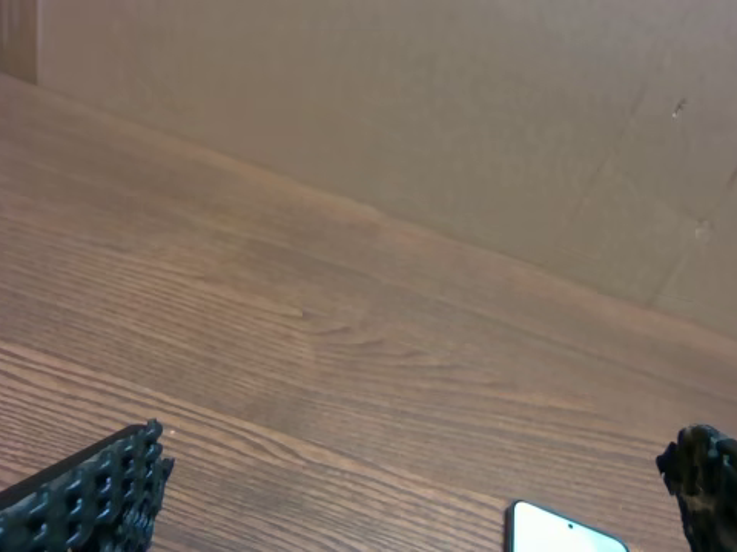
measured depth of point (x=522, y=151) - 22.2 in
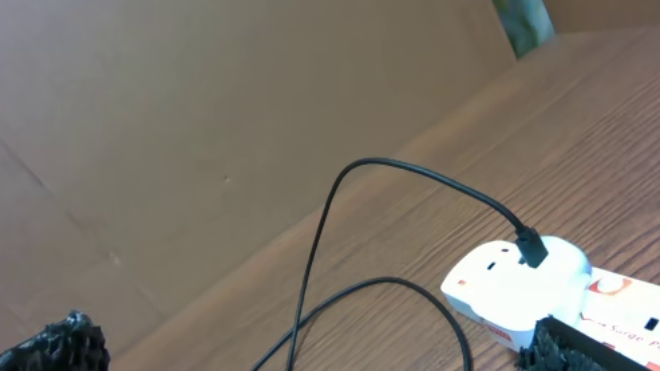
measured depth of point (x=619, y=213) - 13.4 in
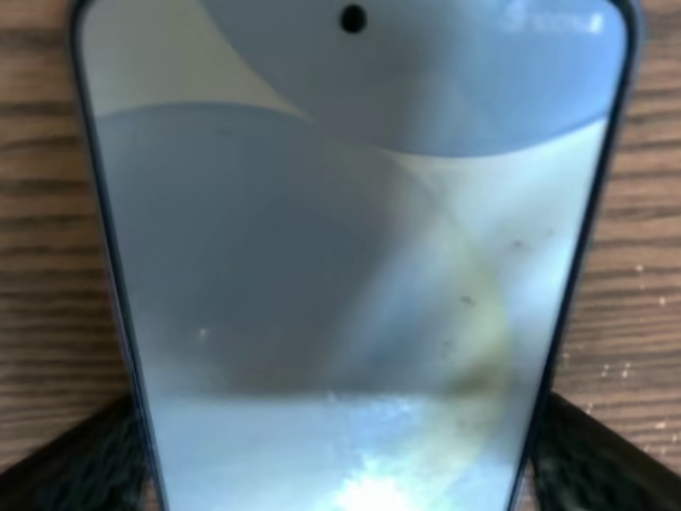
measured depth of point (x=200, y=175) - 2.6 in
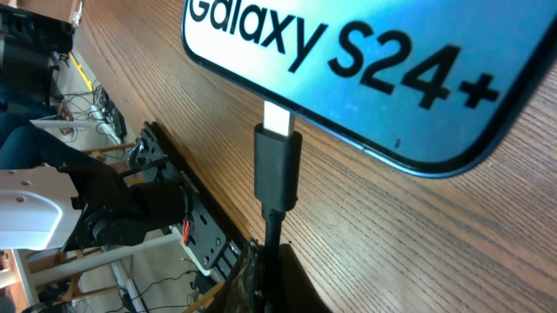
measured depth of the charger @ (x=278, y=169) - 3.3 in
